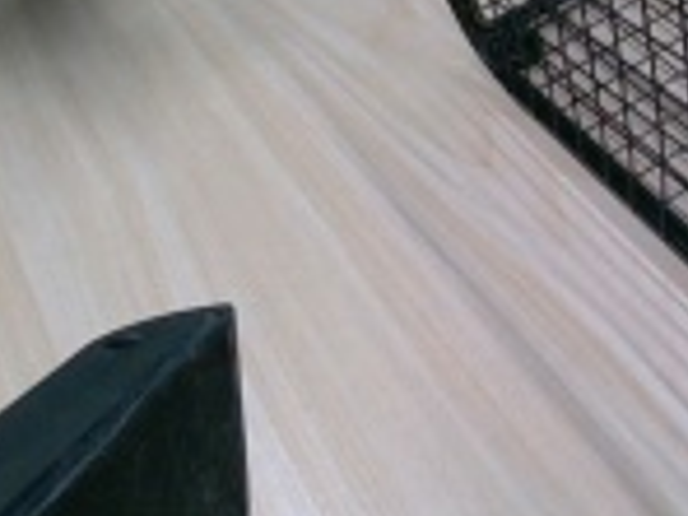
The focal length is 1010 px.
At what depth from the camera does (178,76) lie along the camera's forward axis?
0.379 metres

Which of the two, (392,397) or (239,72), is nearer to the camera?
(392,397)

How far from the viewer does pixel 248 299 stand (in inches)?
11.57

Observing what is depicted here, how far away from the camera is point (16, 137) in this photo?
0.383m

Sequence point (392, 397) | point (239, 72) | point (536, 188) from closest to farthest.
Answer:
1. point (392, 397)
2. point (536, 188)
3. point (239, 72)

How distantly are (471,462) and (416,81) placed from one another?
147mm

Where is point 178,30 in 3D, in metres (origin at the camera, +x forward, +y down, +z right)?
(0.401, -0.085, -0.058)

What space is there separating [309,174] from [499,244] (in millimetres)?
73

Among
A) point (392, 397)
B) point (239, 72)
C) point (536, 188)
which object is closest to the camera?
point (392, 397)

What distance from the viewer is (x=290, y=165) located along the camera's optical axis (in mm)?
327

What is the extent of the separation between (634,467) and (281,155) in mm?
161

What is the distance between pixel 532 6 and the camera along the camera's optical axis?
0.333 m

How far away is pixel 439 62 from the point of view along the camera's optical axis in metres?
0.339

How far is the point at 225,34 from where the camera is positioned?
1.276ft

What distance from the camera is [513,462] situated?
23.0cm

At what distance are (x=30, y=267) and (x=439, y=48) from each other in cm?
14.4

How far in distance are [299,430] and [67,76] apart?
0.199 m

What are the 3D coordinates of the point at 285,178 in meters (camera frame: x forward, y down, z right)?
(0.323, -0.024, -0.016)

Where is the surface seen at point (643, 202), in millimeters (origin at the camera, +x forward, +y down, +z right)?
(263, -15, 80)

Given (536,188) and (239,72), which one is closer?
(536,188)

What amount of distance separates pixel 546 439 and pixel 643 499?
0.093 feet

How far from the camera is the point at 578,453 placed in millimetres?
226
